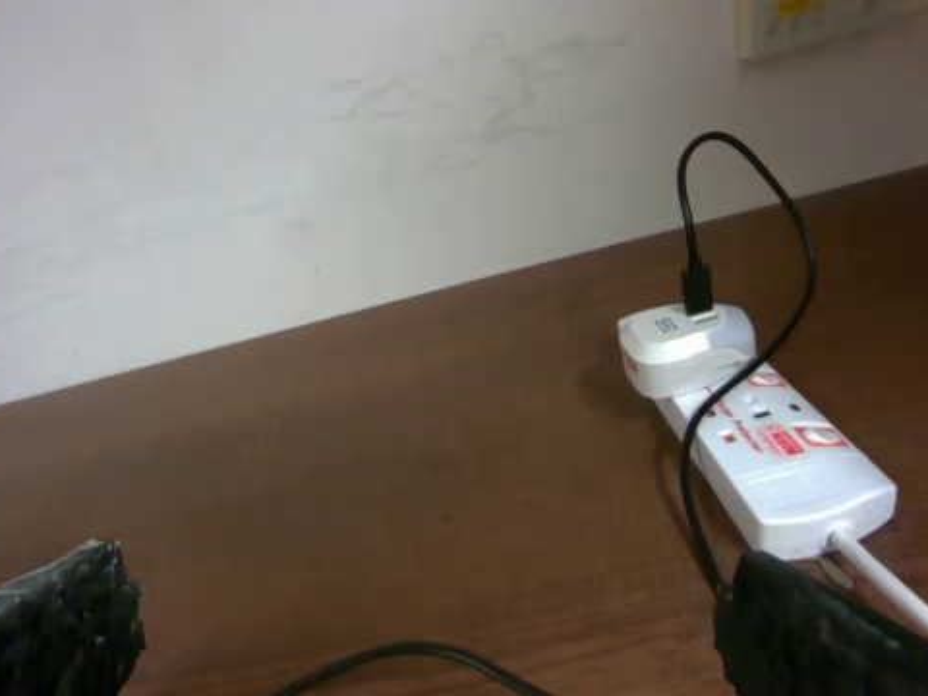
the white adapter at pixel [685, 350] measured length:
7.1 centimeters
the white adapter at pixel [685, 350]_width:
5.0 centimeters
